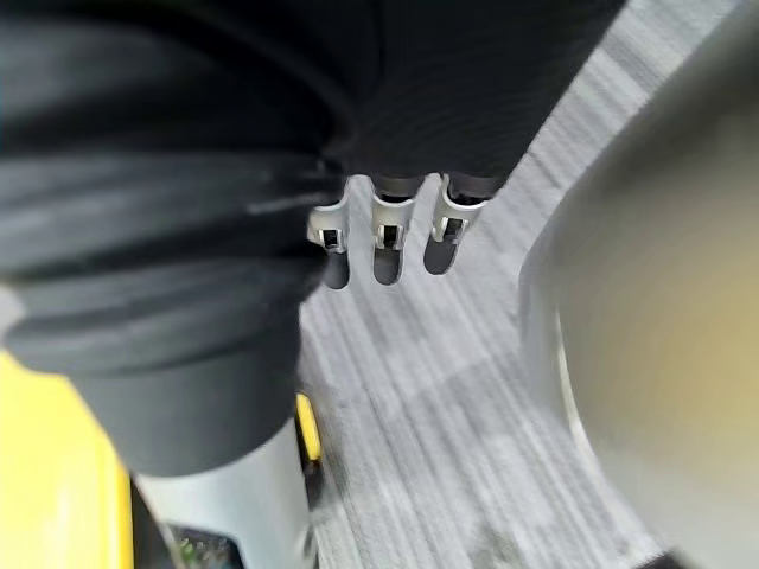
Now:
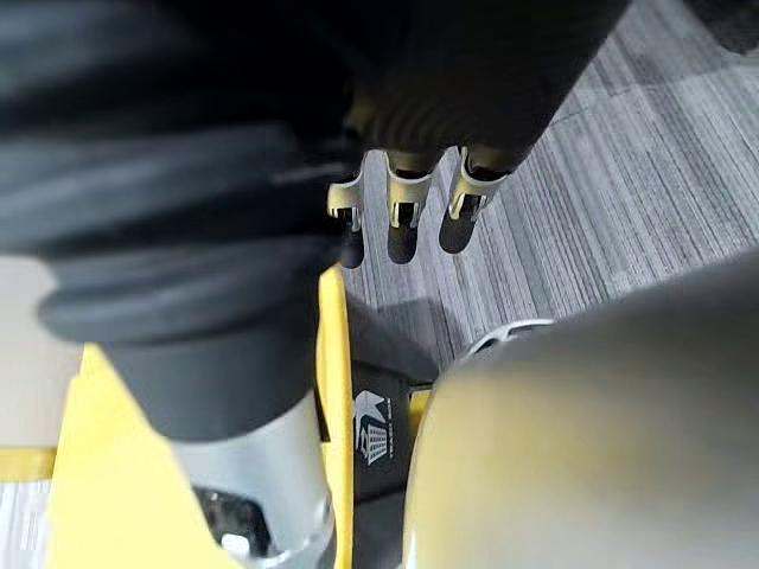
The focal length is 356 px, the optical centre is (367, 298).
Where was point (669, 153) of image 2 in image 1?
hidden
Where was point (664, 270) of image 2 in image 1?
hidden
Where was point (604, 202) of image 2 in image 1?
hidden
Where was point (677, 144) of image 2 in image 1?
hidden
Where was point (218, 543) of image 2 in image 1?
out of view
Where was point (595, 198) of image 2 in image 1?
hidden
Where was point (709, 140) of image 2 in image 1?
hidden
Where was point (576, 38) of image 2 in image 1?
on the gripper
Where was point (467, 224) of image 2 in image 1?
on the gripper
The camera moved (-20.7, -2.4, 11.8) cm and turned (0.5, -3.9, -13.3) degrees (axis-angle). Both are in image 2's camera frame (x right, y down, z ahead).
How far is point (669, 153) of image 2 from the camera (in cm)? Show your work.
Match in image 1: hidden, so can't triangulate
Depth by eye ≈ 54.9 cm
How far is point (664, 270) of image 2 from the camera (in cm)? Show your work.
Match in image 1: hidden, so can't triangulate
Depth by eye ≈ 50.8 cm
